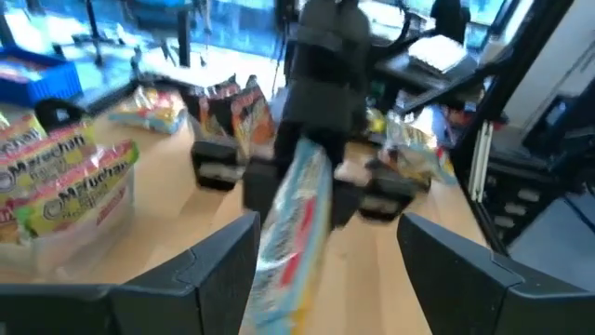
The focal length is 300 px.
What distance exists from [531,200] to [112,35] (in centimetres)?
359.5

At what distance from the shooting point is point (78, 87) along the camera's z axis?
2.233 metres

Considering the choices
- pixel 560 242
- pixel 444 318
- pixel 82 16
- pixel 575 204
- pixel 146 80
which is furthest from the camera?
pixel 82 16

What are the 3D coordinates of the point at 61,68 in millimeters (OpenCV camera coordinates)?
(-1665, -714, 2079)

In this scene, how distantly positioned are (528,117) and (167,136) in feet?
11.193

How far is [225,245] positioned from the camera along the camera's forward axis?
0.077 metres

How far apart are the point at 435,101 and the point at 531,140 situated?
9.378ft

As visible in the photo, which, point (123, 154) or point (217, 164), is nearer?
point (217, 164)

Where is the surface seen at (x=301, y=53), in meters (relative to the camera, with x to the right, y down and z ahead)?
(0.001, -0.095, 0.243)

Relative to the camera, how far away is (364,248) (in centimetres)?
43.0

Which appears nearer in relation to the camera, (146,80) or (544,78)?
(146,80)

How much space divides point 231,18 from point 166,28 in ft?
2.099

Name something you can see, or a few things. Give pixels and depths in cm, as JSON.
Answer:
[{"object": "packet", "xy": [293, 223], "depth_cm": 18.2}]

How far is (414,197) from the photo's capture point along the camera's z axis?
0.837 feet

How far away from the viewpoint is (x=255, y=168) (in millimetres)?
239

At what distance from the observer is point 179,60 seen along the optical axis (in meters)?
2.132

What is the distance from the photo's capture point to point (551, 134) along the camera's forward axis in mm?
2553

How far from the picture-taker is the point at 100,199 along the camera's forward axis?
0.315 meters
